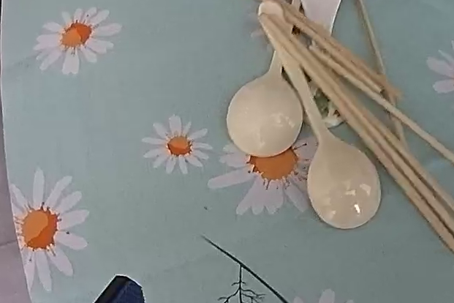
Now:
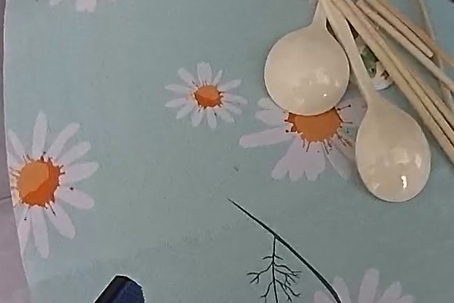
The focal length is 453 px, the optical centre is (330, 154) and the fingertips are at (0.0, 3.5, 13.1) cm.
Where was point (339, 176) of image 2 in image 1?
[296, 208]
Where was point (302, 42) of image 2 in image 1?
[260, 89]
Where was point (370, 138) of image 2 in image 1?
[323, 173]
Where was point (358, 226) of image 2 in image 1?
[315, 252]
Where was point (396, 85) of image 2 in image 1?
[347, 122]
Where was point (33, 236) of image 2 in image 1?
[38, 275]
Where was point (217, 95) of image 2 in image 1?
[187, 144]
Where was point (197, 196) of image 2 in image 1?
[173, 233]
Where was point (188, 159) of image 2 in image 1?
[164, 201]
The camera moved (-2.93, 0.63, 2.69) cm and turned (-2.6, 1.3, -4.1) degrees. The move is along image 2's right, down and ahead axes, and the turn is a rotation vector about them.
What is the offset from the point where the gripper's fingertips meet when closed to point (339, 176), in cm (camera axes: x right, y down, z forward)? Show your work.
In image 1: (296, 208)
Lens distortion: small
Corrected for the turn = (296, 208) rotated by (2.6, -1.3, 4.1) degrees = (283, 184)
Shift in x = 283 - 339 = -56 px
Pixels from centre = 283 - 330 = -47 px
Depth = (focal length * move right - pixels from centre * move ahead) / shift = (453 * (-2.93) - (-47) * 2.69) / (-56) = (-1327.29 - (-126.43)) / (-56) = -1200.86 / (-56) = 21.4 cm
Right of the camera = (x - centre x) * depth / focal length = (339 - 330) * 21.4 / 453 = 0.4 cm
Down from the camera = (y - centre y) * depth / focal length = (176 - 154) * 21.4 / 453 = 1.0 cm
Offset = (right, down, depth) - fingertips = (0.4, 1.0, 21.4) - (0.0, 3.5, 13.1) = (0.4, -2.5, 8.3) cm
Would the fingertips close on that exact spot? no
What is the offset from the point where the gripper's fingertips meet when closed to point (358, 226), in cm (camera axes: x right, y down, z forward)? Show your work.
In image 1: (315, 252)
Lens distortion: small
Corrected for the turn = (315, 252) rotated by (2.6, -1.3, 4.1) degrees = (299, 229)
Shift in x = 299 - 358 = -59 px
Pixels from centre = 299 - 330 = -31 px
Depth = (focal length * move right - pixels from centre * move ahead) / shift = (453 * (-2.93) - (-31) * 2.69) / (-59) = (-1327.29 - (-83.39)) / (-59) = -1243.9 / (-59) = 21.1 cm
Right of the camera = (x - centre x) * depth / focal length = (358 - 330) * 21.1 / 453 = 1.3 cm
Down from the camera = (y - centre y) * depth / focal length = (226 - 154) * 21.1 / 453 = 3.4 cm
Offset = (right, down, depth) - fingertips = (1.3, 3.4, 21.1) - (0.0, 3.5, 13.1) = (1.3, -0.1, 8.0) cm
Would the fingertips close on that exact spot? no
